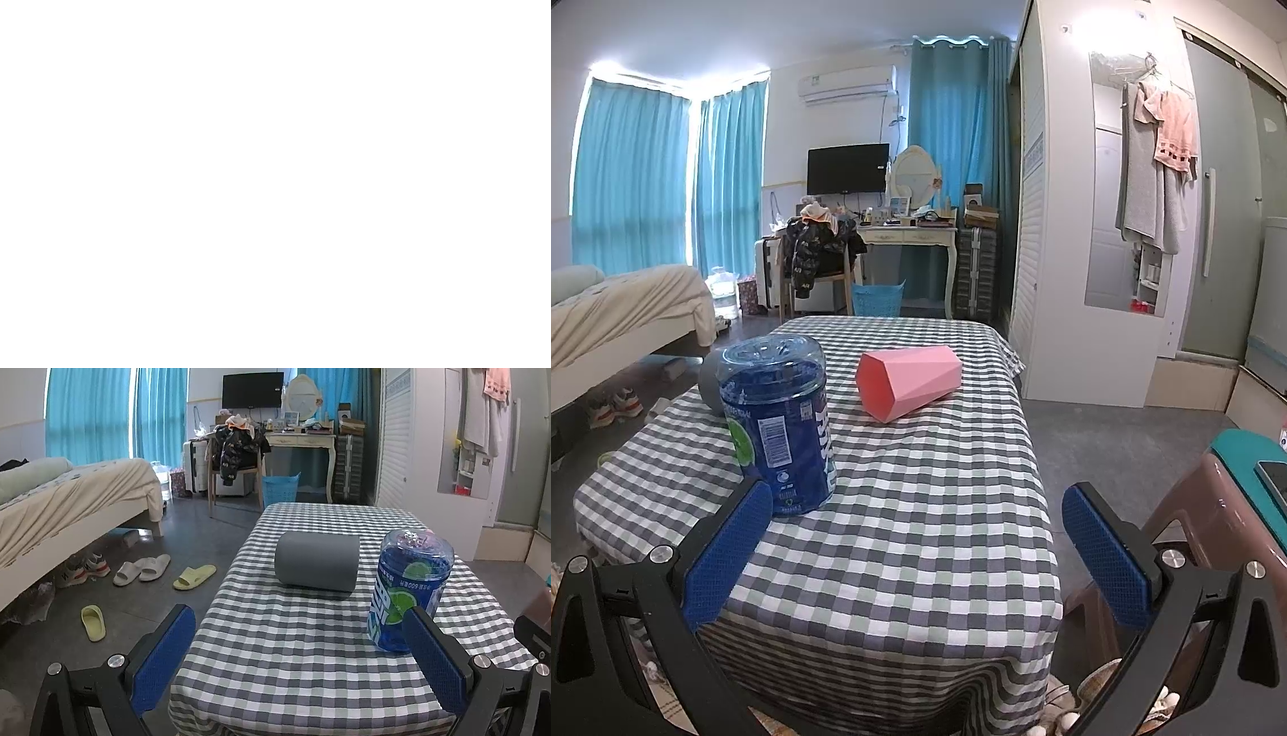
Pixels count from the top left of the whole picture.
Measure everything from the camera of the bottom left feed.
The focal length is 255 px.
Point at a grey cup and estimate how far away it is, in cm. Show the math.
Location: (316, 560)
Edge pixels: (274, 560), (358, 566)
Span in the image = sqrt((358 - 274)^2 + (566 - 560)^2) = 84 px
Real span ≈ 10.1 cm
Depth = focal length * real span / span in the image = 255 * 10.1 / 84 = 30.7 cm
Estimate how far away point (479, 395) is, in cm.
100.9
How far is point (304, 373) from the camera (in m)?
2.48
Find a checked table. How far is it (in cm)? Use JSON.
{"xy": [308, 649], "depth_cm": 23.0}
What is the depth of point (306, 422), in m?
2.50
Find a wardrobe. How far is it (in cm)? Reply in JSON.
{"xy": [415, 426], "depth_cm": 120.0}
